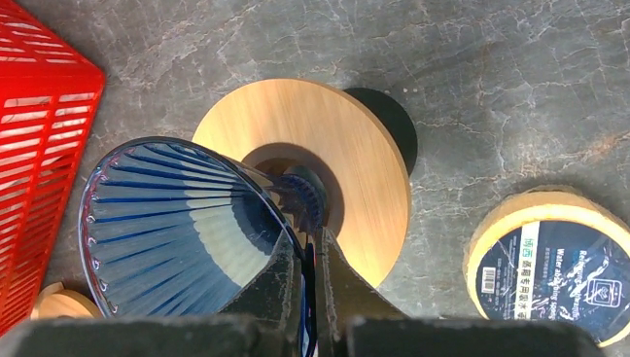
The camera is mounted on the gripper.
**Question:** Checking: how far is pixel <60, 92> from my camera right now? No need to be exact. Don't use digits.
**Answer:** thirty-six centimetres

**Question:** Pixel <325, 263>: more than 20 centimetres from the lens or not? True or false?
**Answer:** false

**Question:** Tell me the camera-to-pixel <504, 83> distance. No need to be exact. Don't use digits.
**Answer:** twenty-nine centimetres

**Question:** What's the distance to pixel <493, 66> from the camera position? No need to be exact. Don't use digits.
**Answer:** twenty-nine centimetres

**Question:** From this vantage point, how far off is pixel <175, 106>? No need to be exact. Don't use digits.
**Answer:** thirty-nine centimetres

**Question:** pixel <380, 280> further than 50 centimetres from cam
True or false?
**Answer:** false

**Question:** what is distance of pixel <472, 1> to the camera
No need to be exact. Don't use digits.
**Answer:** twenty-eight centimetres

